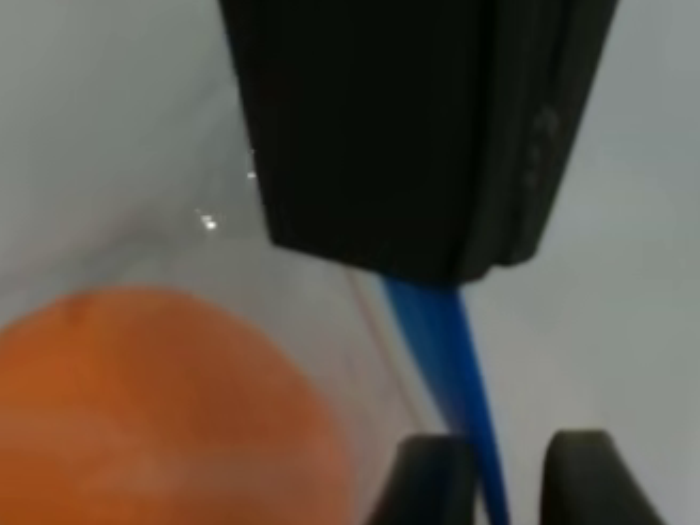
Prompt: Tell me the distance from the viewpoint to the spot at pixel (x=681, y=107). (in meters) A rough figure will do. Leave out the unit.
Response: 0.26

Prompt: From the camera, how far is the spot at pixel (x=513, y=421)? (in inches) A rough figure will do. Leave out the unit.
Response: 10

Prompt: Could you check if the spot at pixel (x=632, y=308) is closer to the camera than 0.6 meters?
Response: Yes

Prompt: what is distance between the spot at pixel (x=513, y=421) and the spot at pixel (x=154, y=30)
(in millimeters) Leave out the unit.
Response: 142

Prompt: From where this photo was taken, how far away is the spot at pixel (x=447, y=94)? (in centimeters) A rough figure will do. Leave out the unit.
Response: 10

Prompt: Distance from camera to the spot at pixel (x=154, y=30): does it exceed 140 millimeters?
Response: Yes

